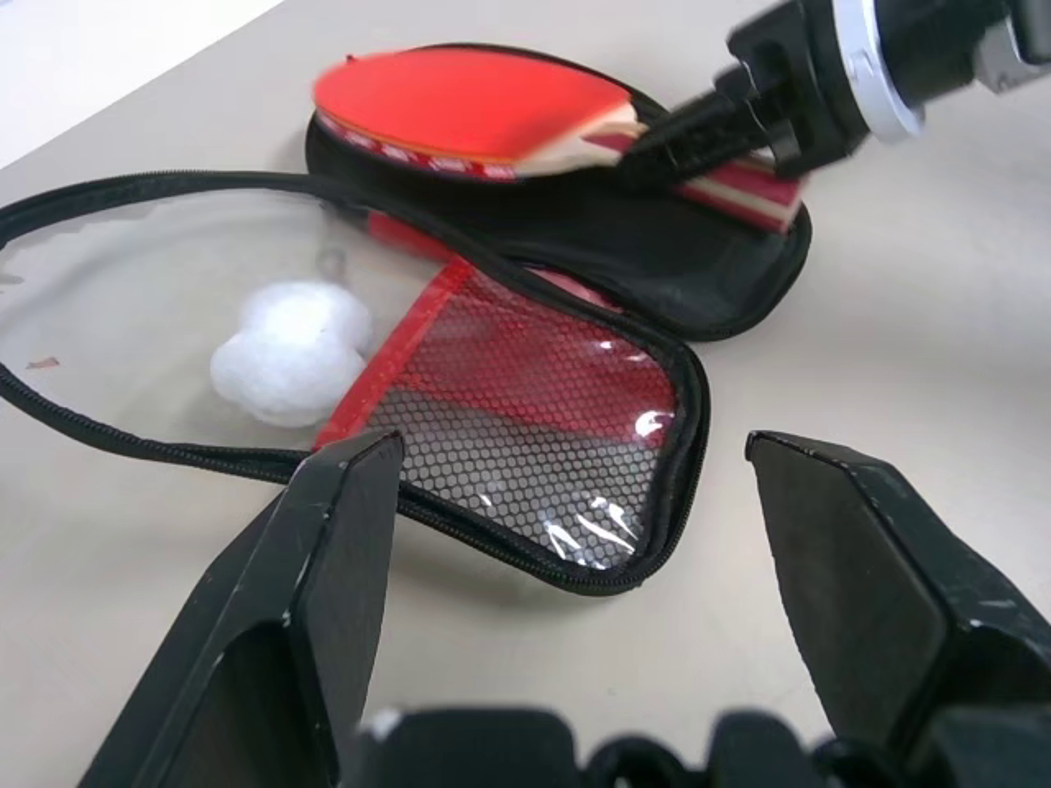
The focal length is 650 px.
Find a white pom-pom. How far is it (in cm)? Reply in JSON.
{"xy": [289, 365], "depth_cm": 22.1}
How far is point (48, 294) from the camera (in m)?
0.286
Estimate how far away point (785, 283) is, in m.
0.273
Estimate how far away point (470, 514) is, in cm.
19.2
